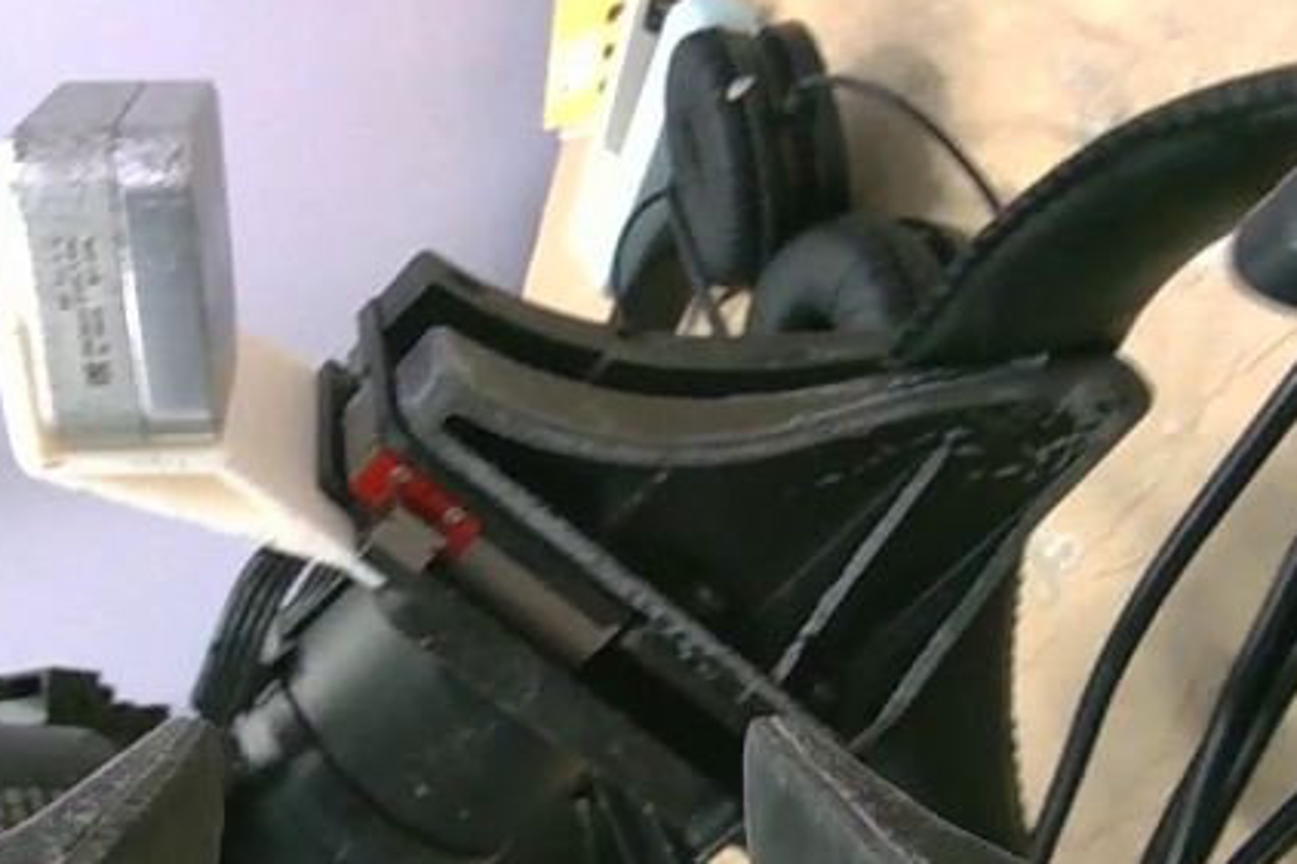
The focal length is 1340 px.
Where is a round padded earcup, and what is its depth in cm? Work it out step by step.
Pixel: (726, 179)
Edges: (706, 32), (743, 288)
Apparent size = sqrt((743 - 706)**2 + (288 - 32)**2) = 259 px
Real size ~ 6.3 cm
Depth = focal length * real size / apparent size = 1340 * 6.3 / 259 = 32.6 cm
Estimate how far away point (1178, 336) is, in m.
0.265
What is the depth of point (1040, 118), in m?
0.301
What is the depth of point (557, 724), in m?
0.209
